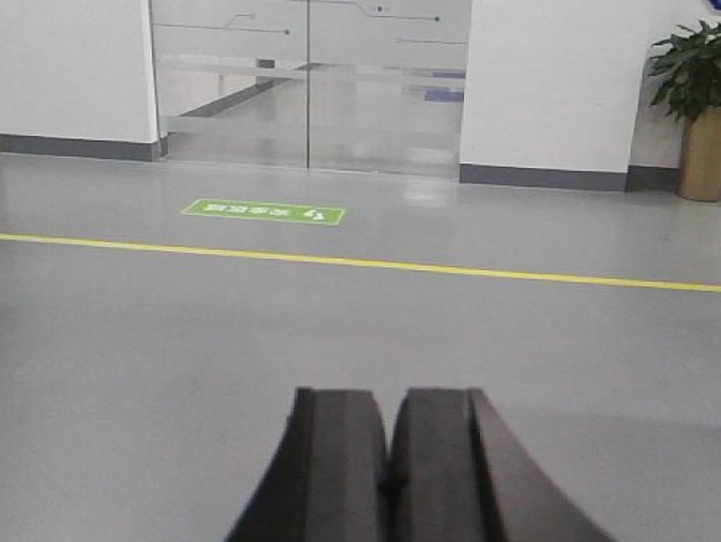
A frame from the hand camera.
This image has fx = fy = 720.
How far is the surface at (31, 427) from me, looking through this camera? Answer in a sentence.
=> The surface at (31, 427) has a depth from the camera of 1.76 m.
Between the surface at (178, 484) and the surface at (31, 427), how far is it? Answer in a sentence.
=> A string stretched from the surface at (31, 427) to the surface at (178, 484) would measure 0.44 m.
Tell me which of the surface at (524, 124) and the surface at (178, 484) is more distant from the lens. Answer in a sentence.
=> Comparing the surface at (178, 484) and the surface at (524, 124), the more distant object is the surface at (524, 124).
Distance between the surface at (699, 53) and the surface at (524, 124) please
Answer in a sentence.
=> From the surface at (699, 53) to the surface at (524, 124) it is 0.95 m.
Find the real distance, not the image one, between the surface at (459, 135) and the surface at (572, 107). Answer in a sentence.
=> The surface at (572, 107) lies at a distance from the surface at (459, 135) of about 0.65 m.
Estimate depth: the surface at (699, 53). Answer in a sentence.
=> Relative to the camera, the surface at (699, 53) sits at a depth of 3.64 m.
